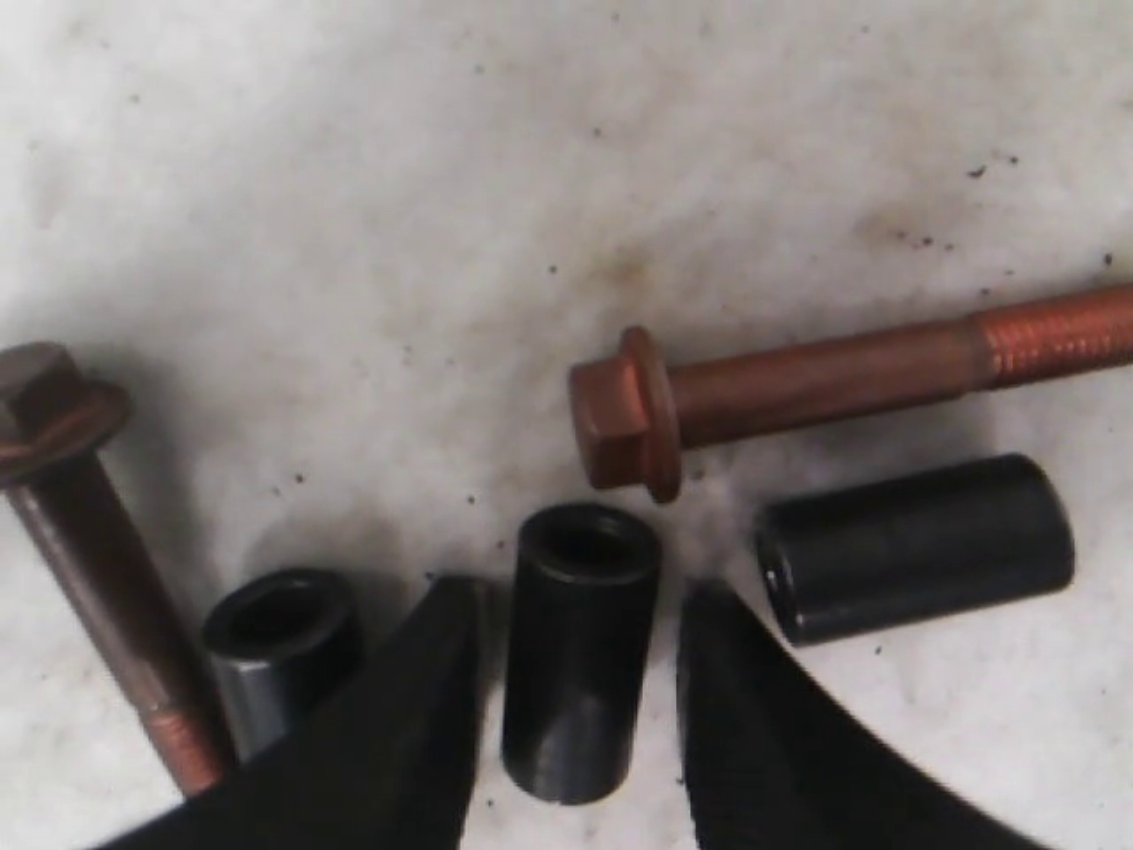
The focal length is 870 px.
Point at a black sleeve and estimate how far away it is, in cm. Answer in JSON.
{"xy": [578, 664], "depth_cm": 10.5}
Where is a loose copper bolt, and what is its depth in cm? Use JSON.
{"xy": [832, 376], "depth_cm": 9.7}
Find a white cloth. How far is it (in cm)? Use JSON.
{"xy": [443, 195], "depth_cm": 9.6}
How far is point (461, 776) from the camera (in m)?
0.09
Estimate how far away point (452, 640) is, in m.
0.09
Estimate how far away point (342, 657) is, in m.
0.10
